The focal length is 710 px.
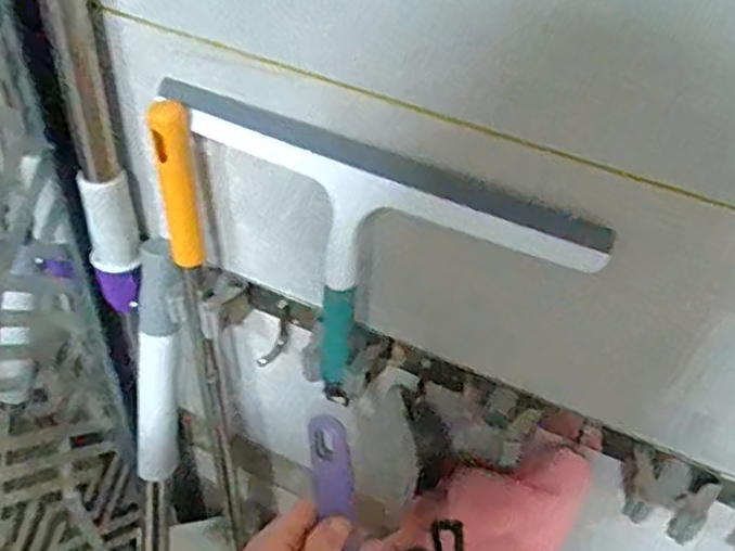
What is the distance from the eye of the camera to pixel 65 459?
611 millimetres

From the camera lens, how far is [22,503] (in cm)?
58.5

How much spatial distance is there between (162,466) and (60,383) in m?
0.11

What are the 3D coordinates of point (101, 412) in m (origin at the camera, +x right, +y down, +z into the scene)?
(-0.234, 0.120, 0.626)

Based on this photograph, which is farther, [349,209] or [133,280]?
[133,280]

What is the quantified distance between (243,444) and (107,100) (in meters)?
0.33

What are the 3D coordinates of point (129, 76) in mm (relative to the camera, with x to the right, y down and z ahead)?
(-143, -120, 429)

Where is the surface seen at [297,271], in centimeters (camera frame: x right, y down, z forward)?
(-4.8, -0.3, 49.0)

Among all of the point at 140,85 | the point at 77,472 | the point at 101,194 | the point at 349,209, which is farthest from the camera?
the point at 77,472

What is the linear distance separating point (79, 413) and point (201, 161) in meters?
0.28

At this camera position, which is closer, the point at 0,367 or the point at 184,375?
the point at 0,367

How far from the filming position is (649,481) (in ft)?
1.43

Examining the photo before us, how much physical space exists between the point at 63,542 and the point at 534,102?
568mm

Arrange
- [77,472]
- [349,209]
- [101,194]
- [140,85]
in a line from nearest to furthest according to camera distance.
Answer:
1. [349,209]
2. [140,85]
3. [101,194]
4. [77,472]

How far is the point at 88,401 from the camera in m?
0.60

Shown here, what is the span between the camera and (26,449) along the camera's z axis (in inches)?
22.15

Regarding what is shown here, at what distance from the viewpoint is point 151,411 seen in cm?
56.6

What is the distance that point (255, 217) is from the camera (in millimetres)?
473

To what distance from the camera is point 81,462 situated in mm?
640

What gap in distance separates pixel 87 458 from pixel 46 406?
0.337ft

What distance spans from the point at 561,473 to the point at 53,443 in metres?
0.40

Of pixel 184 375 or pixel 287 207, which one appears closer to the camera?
pixel 287 207

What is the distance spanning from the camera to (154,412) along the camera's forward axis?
56.7 cm
